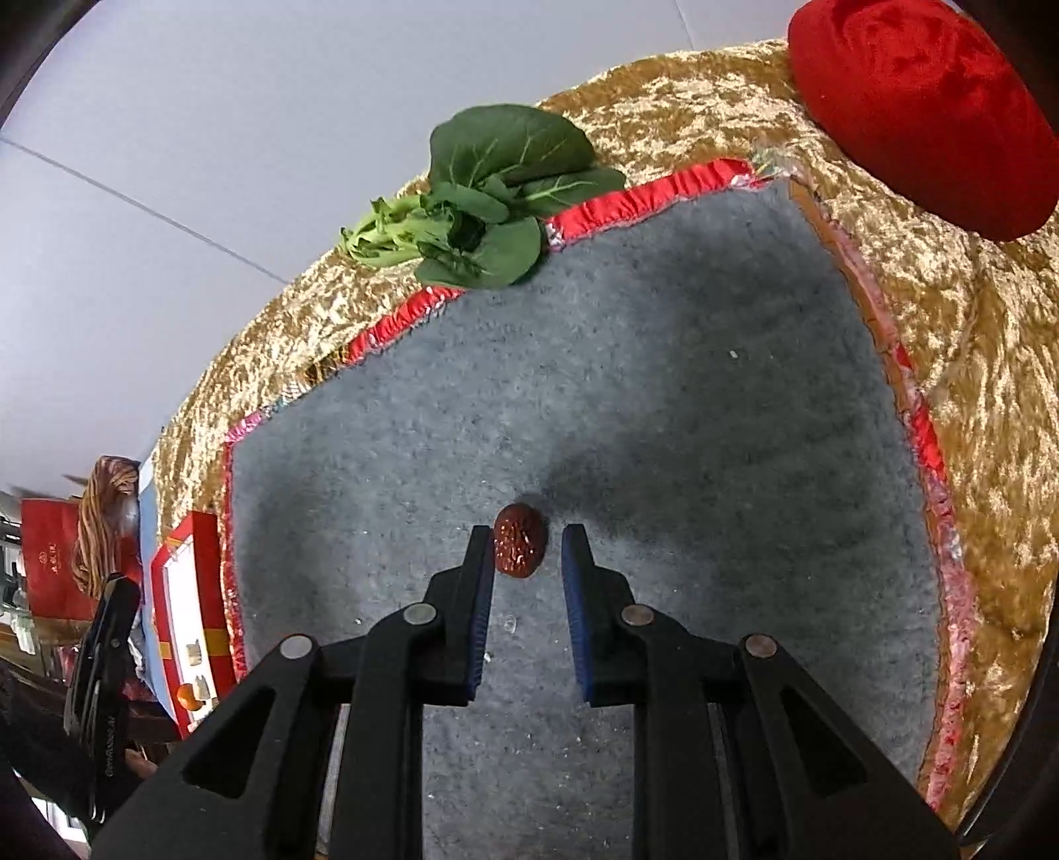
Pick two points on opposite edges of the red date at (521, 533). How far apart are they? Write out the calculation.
Actual size: about 3.0 cm
Edges: (521, 499), (521, 578)
Apparent size = 578 - 499 = 79 px
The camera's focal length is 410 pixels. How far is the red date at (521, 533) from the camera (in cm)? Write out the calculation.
Depth = focal length * actual size / apparent size = 410 * 3.0 / 79 = 15.6 cm
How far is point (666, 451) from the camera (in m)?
0.133
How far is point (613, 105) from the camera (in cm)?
17.6
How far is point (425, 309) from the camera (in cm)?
19.1
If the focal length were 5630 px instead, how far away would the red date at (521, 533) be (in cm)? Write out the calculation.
Depth = focal length * actual size / apparent size = 5630 * 3.0 / 79 = 213.8 cm
